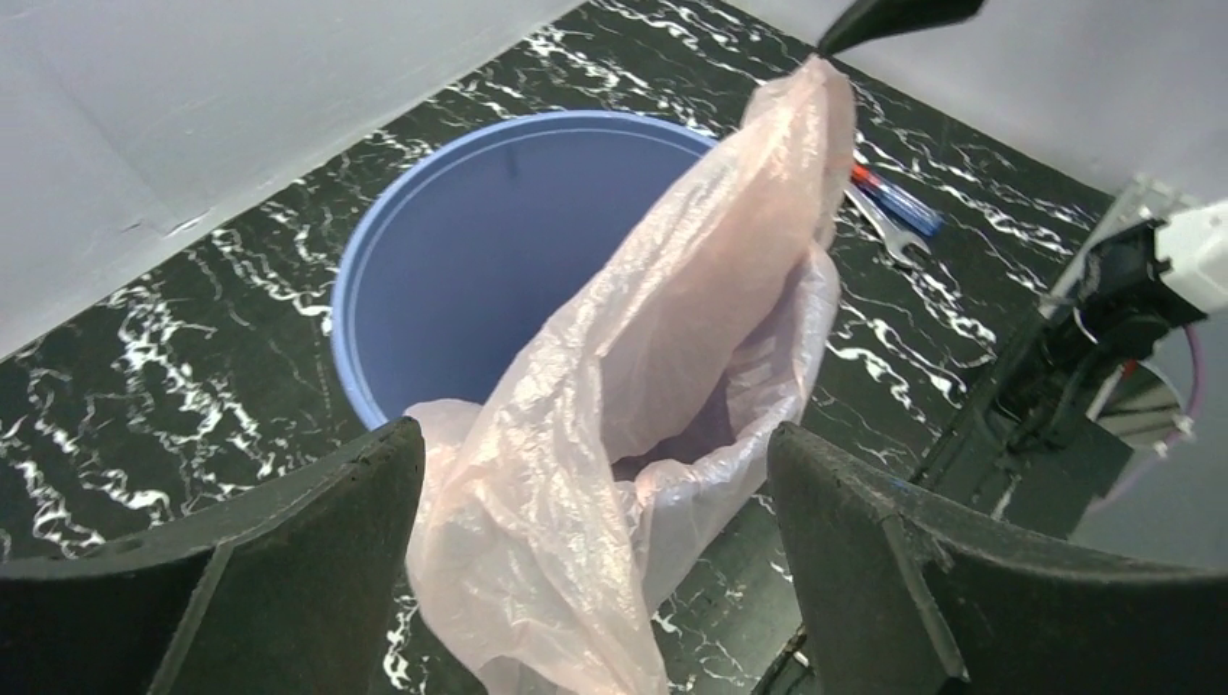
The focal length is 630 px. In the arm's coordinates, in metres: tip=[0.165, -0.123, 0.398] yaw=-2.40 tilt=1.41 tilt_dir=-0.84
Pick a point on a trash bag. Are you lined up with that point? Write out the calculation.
Trash bag: at (594, 474)
Going straight down, the gripper lands at: (590, 499)
Error right in the image ≈ 0.001 m
Error up in the image ≈ 0.009 m
Image right, in the arm's axes = (cos(yaw), sin(yaw)) = (cos(-2.40), sin(-2.40)) = (-0.737, -0.675)
Image up, in the arm's axes = (-sin(yaw), cos(yaw)) = (0.675, -0.737)
Move = error right × image right + error up × image up = 0.001 × (-0.737, -0.675) + 0.009 × (0.675, -0.737) = (0.005, -0.007) m
New position = tip + move = (0.165, -0.123) + (0.005, -0.007) = (0.170, -0.130) m
Distance to move = √(0.005² + (-0.007)²) = 0.009 m
Lined up (within 0.02 m)? 0.009 < 0.02, so yes
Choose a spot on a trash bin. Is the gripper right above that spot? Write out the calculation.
Trash bin: at (493, 230)
Going straight down, the gripper lands at: (590, 499)
Error right in the image ≈ -0.065 m
Error up in the image ≈ 0.218 m
Image right, in the arm's axes = (cos(yaw), sin(yaw)) = (cos(-2.40), sin(-2.40)) = (-0.737, -0.675)
Image up, in the arm's axes = (-sin(yaw), cos(yaw)) = (0.675, -0.737)
Move = error right × image right + error up × image up = -0.065 × (-0.737, -0.675) + 0.218 × (0.675, -0.737) = (0.195, -0.117) m
New position = tip + move = (0.165, -0.123) + (0.195, -0.117) = (0.360, -0.240) m
Distance to move = √(0.195² + (-0.117)²) = 0.227 m
Lined up (within 0.02 m)? 0.227 ≥ 0.02, so no
